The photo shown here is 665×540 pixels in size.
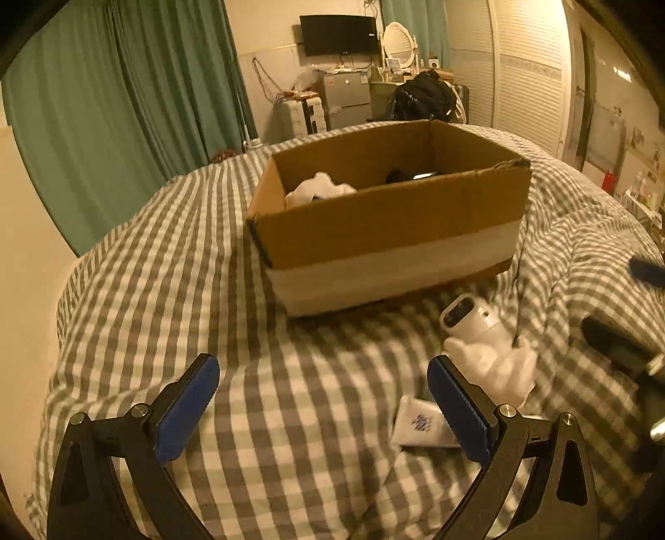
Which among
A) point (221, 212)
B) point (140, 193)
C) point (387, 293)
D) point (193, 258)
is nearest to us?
point (387, 293)

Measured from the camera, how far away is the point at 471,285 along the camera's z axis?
21.6cm

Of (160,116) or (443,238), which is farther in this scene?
(160,116)

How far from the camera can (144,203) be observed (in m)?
1.275

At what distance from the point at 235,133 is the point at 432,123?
2216mm

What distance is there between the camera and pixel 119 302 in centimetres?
18.2

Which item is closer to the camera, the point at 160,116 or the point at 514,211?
the point at 514,211

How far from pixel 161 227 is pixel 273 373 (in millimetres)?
235

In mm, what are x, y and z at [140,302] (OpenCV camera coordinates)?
(-166, 16, 191)

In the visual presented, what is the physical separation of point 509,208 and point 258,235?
0.183 metres

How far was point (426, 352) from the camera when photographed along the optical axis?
0.174m

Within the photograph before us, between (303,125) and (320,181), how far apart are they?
5.714ft

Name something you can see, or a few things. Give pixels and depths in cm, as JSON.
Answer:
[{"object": "checked duvet", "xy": [207, 290], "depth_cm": 24.7}, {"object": "crumpled white cloth", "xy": [493, 365], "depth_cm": 12.1}, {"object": "open cardboard box", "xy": [386, 226], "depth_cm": 15.2}, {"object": "white tube", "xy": [417, 426], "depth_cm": 13.8}]

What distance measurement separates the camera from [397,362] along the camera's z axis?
0.163m

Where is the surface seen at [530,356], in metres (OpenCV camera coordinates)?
(0.120, 0.042, 0.107)

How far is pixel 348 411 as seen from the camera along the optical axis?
5.32 inches

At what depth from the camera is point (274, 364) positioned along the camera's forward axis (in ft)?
0.521

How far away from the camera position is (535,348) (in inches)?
6.17
